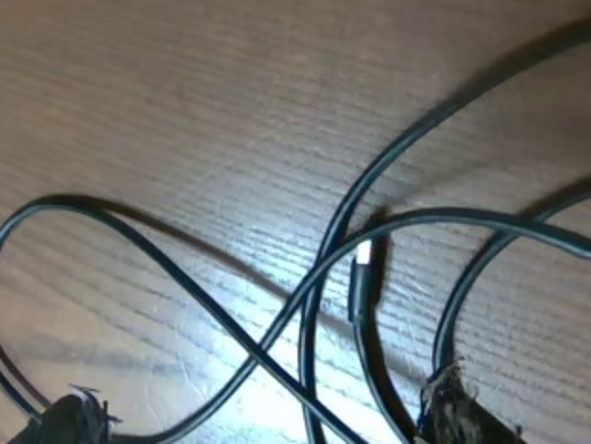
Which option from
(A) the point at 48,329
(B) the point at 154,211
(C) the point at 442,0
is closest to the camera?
(C) the point at 442,0

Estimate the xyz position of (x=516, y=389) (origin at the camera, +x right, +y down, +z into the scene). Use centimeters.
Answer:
(7.3, 5.6, 20.9)

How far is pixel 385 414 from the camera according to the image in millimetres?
222

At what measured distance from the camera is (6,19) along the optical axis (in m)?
0.242

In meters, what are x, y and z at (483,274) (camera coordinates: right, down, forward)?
(0.061, 0.017, 0.206)

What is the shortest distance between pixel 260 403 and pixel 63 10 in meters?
0.171

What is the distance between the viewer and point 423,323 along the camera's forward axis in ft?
0.704

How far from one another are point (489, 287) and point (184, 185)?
0.374 feet

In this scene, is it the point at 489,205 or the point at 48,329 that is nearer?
the point at 489,205

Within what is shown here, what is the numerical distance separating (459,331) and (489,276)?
0.022 m

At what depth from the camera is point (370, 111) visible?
207 mm

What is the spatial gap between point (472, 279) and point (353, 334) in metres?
0.046

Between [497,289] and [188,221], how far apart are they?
0.113 m

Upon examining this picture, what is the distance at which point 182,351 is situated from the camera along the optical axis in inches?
9.66

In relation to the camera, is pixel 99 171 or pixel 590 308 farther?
pixel 99 171

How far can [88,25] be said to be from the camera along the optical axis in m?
0.231

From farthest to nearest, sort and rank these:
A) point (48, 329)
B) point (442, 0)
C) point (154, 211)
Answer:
1. point (48, 329)
2. point (154, 211)
3. point (442, 0)

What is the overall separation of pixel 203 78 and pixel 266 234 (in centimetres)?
6.1

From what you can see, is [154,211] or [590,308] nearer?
[590,308]

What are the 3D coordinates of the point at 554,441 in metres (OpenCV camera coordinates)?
(0.085, 0.073, 0.209)

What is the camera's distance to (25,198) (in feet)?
0.837

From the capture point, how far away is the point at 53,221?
25.3 centimetres

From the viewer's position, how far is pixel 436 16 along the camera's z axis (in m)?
0.196
